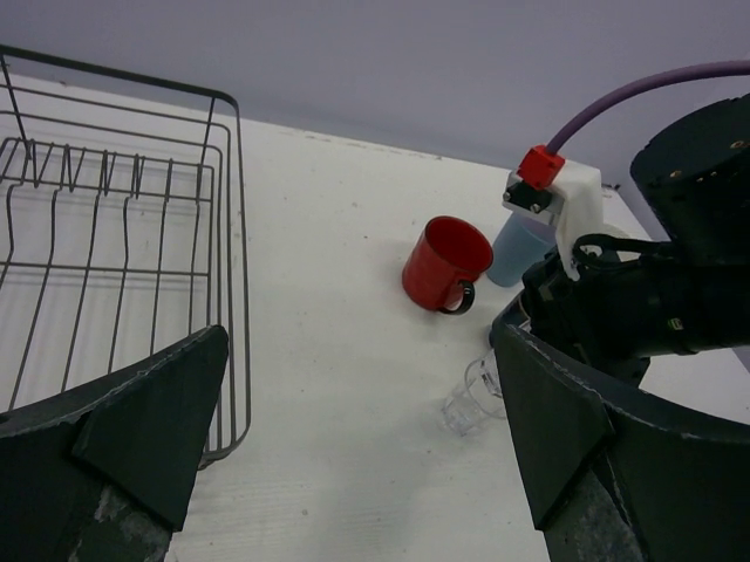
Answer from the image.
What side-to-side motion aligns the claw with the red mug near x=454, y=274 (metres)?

Right 0.090 metres.

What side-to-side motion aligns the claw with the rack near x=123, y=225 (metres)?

Left 0.267 metres.

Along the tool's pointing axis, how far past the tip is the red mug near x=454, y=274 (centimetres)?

26.7 centimetres.

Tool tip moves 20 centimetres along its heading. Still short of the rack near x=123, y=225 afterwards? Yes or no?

Yes.

